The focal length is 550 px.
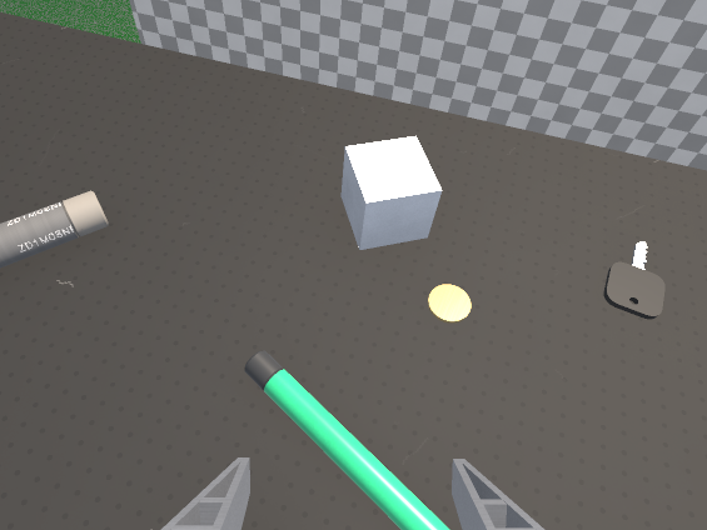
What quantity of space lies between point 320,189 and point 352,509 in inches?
6.13

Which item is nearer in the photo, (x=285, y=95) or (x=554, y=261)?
(x=554, y=261)

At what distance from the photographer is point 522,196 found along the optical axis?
11.55 inches

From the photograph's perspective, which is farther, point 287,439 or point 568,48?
point 568,48

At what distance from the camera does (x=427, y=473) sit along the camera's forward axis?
0.690ft

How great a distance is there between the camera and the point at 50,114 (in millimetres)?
303

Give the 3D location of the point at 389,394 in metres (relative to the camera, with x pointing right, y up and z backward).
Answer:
(0.015, -0.053, -0.227)

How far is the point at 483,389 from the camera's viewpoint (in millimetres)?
231

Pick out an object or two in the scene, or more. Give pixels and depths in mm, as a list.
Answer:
- key (635, 286): 262 mm
- coin (449, 303): 251 mm
- marker (358, 463): 199 mm
- cube (389, 191): 242 mm

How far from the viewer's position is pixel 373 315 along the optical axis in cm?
24.7

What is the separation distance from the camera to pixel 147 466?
203 mm

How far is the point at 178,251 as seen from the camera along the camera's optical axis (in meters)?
0.258

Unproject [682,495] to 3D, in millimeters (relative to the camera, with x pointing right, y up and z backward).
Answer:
(125, -88, -213)

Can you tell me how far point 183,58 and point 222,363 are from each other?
209 millimetres

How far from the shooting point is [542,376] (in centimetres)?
23.6

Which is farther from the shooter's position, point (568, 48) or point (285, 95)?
point (568, 48)

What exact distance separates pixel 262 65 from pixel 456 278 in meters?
0.541

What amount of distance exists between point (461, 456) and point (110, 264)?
6.92 inches
